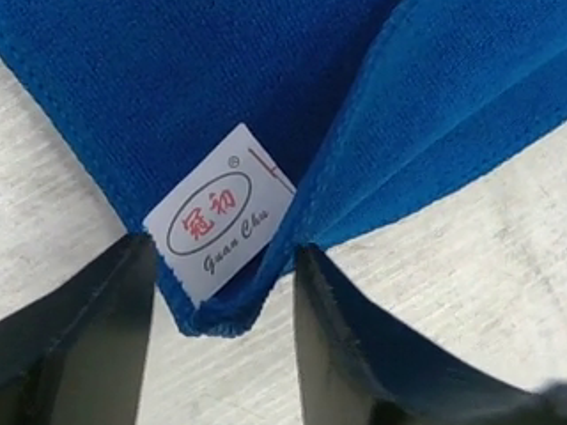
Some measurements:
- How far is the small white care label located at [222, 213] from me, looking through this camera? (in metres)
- 0.16 metres
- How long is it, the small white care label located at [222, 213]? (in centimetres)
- 3 centimetres
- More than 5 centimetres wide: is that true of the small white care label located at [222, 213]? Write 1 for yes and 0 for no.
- 0
